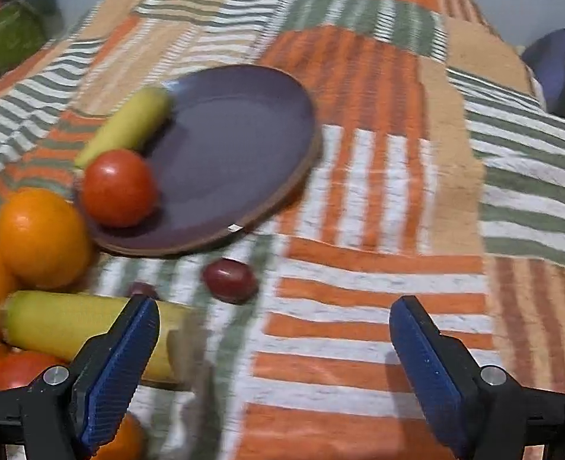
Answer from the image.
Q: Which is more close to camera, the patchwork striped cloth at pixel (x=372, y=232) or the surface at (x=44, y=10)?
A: It's the patchwork striped cloth at pixel (x=372, y=232).
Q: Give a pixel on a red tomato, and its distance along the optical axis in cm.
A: (x=118, y=187), 20cm
